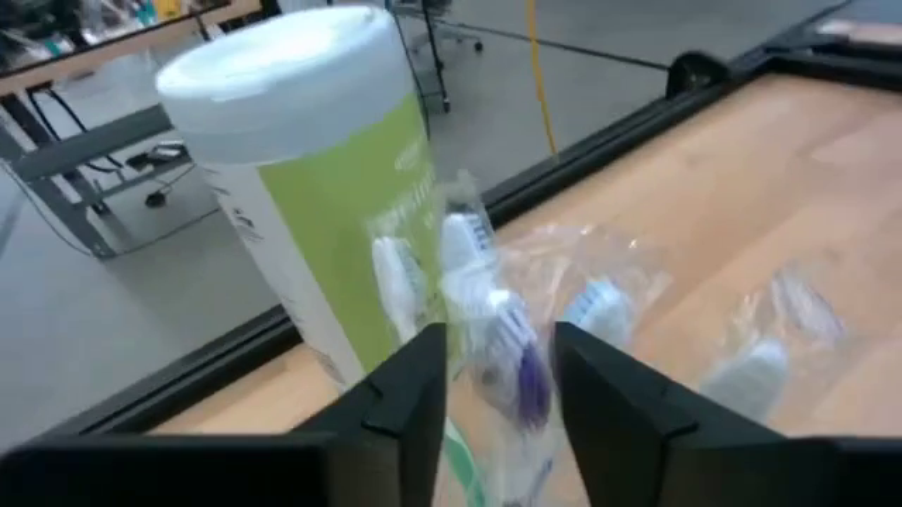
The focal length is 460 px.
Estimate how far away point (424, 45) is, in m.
3.45
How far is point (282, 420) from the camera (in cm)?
30.4
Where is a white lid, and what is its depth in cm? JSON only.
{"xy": [307, 69], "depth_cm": 16.5}
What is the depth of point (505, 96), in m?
2.76
